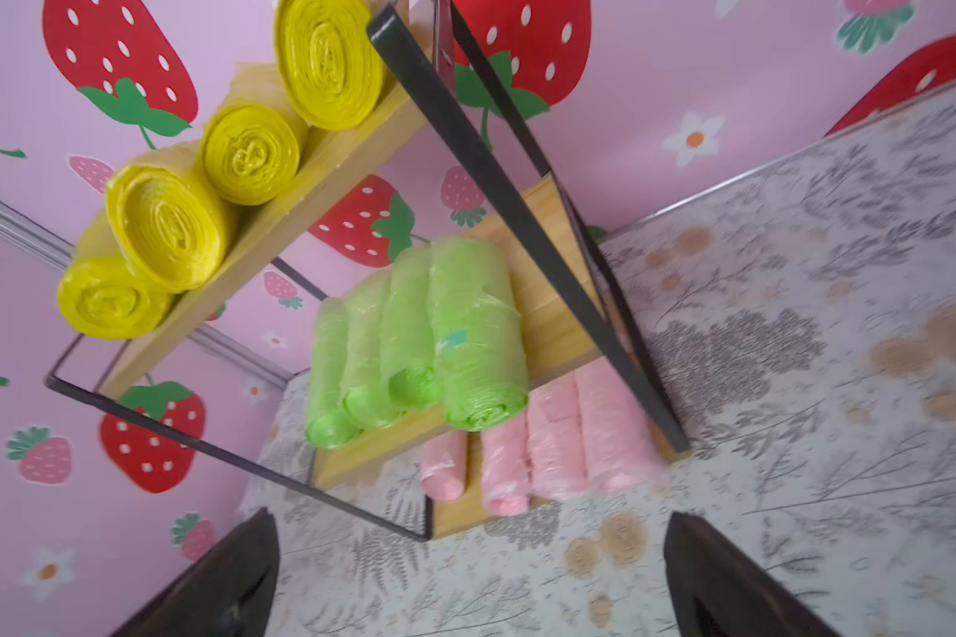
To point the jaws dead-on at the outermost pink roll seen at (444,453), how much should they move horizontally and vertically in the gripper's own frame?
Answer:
left 0.03m, then down 0.24m
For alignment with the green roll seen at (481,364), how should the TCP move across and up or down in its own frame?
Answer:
right 0.01m, then down 0.05m
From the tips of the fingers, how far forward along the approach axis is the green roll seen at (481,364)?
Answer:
0.15m
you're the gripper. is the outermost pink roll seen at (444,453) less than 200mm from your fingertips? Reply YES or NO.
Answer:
NO
